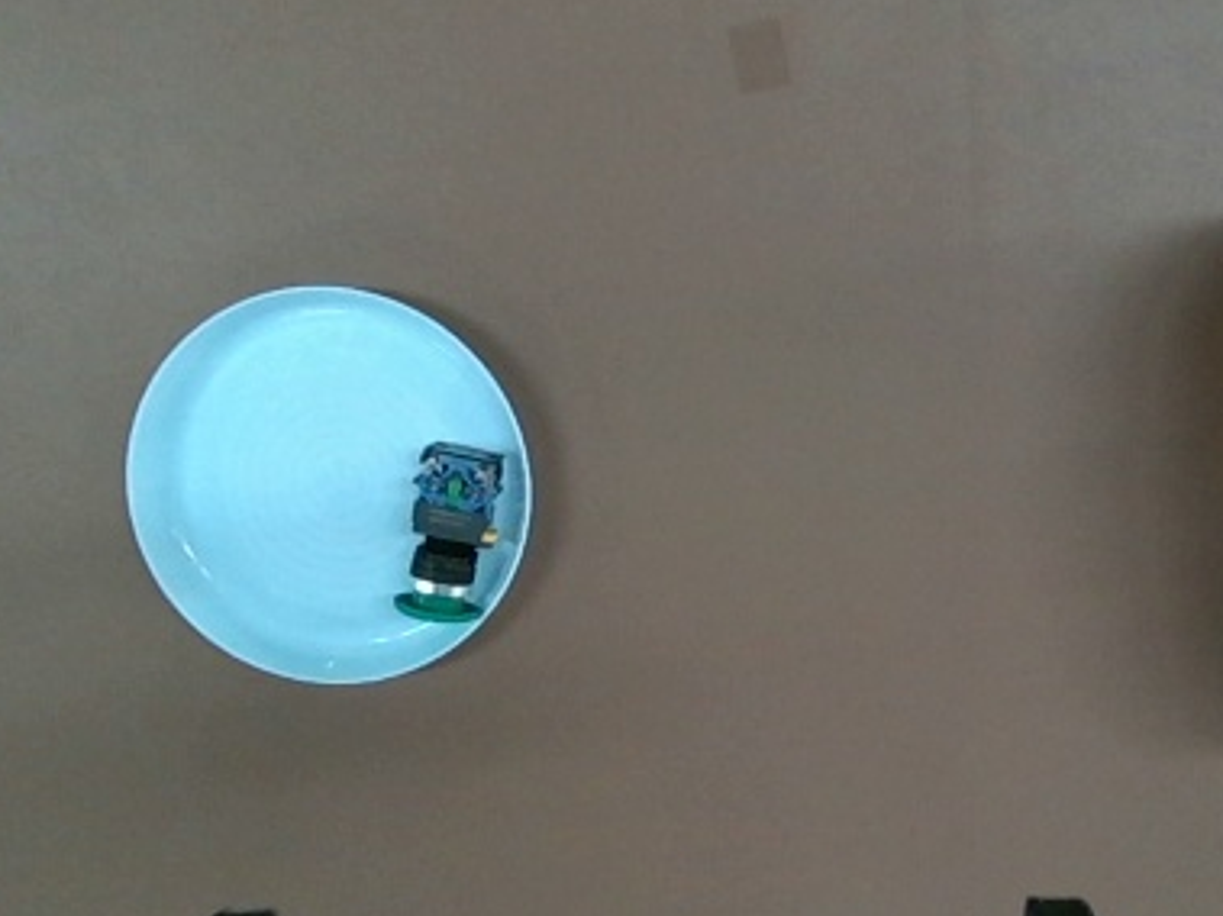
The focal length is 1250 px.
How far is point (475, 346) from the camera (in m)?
0.57
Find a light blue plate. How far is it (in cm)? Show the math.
Location: (288, 420)
Edges: (329, 288), (329, 682)
Apparent span = 682 - 288 = 394 px
Actual span: about 18.3 cm
Distance from the camera = focal length * actual span / apparent span = 1250 * 18.3 / 394 = 58.1 cm
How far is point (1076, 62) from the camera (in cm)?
55.7
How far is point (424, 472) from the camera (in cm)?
55.9
